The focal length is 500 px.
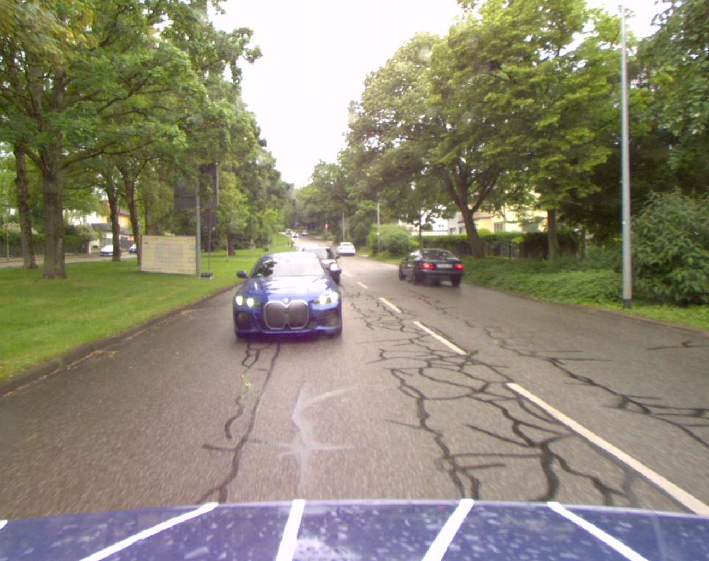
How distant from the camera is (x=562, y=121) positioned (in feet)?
49.5

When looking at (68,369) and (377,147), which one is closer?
(68,369)

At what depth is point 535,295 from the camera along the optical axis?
15.8 meters

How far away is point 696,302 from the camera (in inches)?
473

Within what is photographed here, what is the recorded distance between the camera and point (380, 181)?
2612 cm

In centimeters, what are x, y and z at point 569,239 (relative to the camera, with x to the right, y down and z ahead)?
(951, -189, 2372)

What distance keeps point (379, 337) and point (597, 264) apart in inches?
379

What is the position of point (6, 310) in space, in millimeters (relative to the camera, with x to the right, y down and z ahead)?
(-8462, 732, 11201)

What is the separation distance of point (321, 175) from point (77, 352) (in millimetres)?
58826

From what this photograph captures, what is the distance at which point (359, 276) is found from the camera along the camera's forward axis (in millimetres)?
23531

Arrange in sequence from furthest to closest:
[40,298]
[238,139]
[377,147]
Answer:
[377,147]
[238,139]
[40,298]

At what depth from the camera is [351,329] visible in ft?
33.0

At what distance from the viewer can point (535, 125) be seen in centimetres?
1484

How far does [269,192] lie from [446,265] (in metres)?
32.7

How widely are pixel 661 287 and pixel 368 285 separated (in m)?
9.52

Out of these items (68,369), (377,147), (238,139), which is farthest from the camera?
(377,147)

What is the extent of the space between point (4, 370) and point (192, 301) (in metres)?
7.92

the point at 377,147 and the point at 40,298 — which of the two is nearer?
the point at 40,298

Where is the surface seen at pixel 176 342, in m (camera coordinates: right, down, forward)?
(-3.33, 1.13, 8.91)

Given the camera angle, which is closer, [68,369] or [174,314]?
[68,369]

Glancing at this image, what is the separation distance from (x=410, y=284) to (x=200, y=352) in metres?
12.5

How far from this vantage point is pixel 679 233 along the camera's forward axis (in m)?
12.6

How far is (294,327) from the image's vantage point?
7815 millimetres
